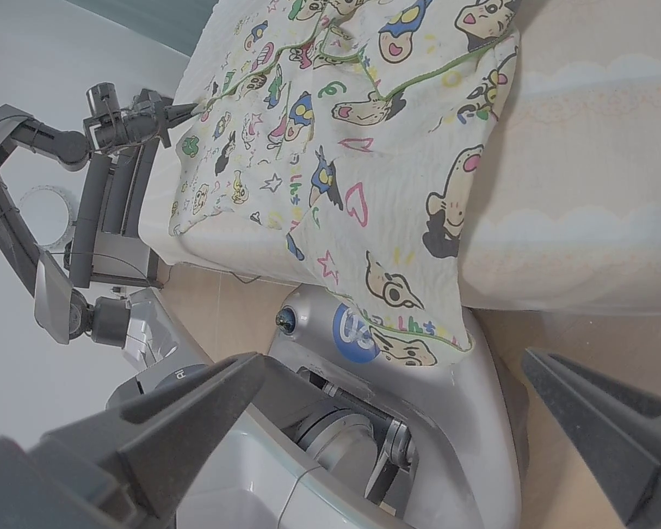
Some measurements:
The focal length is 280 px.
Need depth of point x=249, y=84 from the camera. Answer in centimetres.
About 32.6 cm from the camera.

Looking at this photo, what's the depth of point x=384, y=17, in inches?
Looks like 7.1 in.

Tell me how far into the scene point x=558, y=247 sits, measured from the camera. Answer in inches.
The camera is 4.0 in from point x=558, y=247.

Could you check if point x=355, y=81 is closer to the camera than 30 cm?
yes

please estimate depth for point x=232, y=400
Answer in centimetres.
Its depth is about 8.6 cm.

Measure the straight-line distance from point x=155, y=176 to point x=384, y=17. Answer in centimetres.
Best guess: 90.6 cm.

